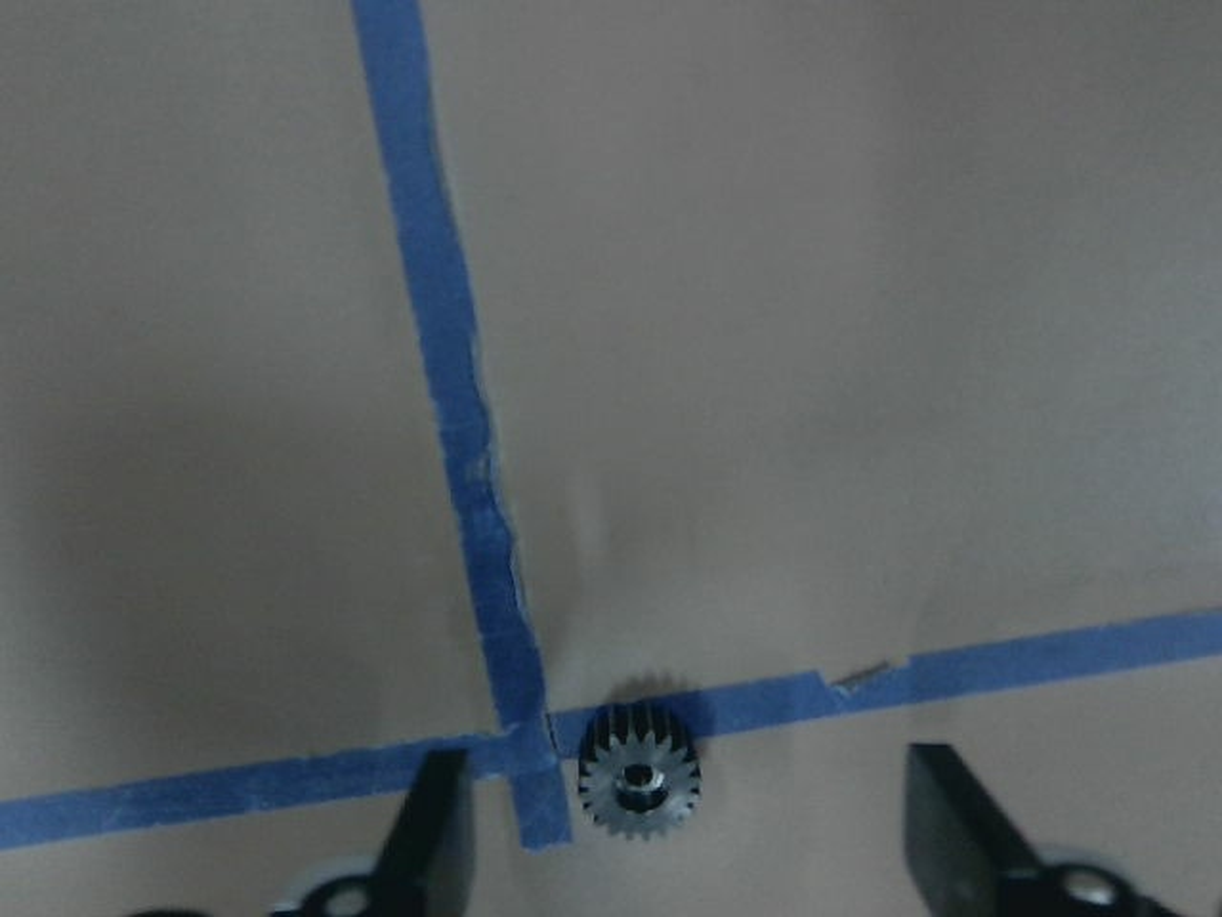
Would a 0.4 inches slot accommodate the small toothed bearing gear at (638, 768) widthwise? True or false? false
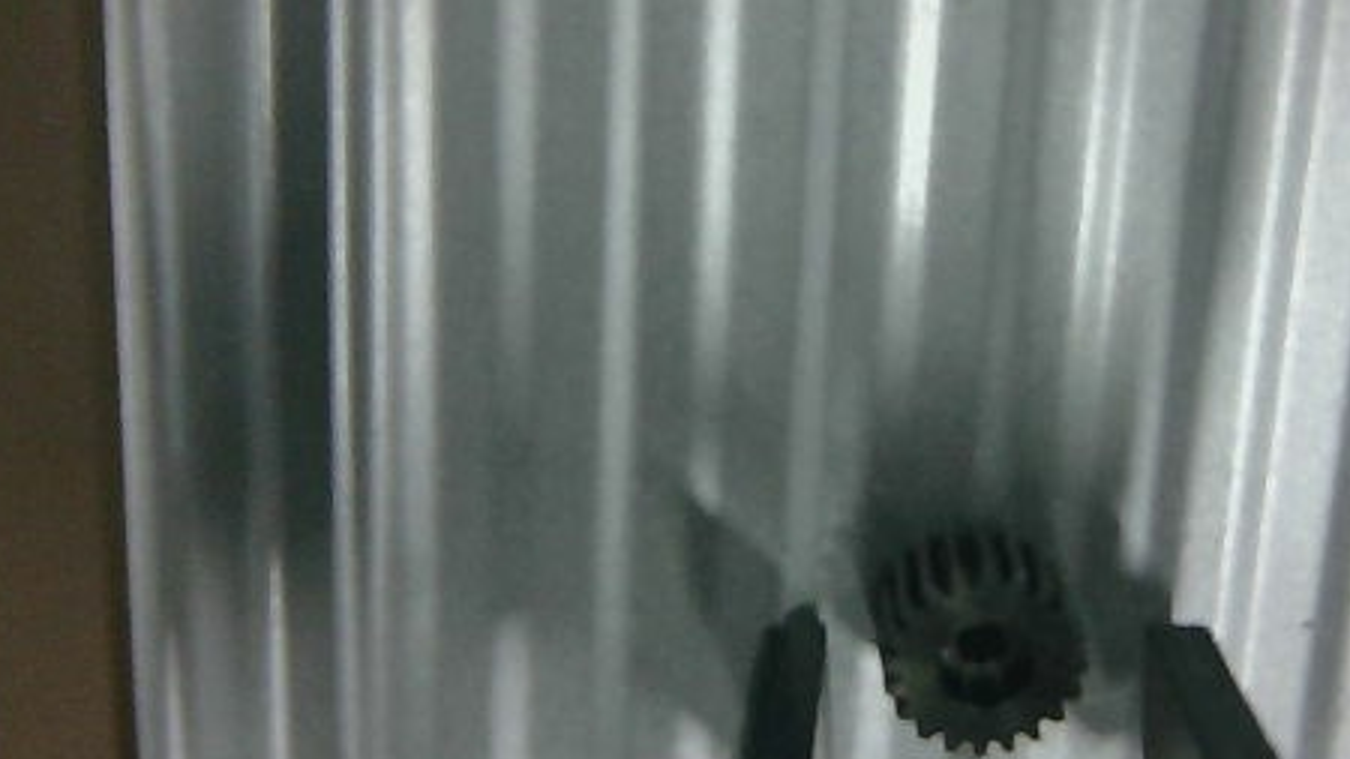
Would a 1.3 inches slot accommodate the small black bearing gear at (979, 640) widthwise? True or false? true
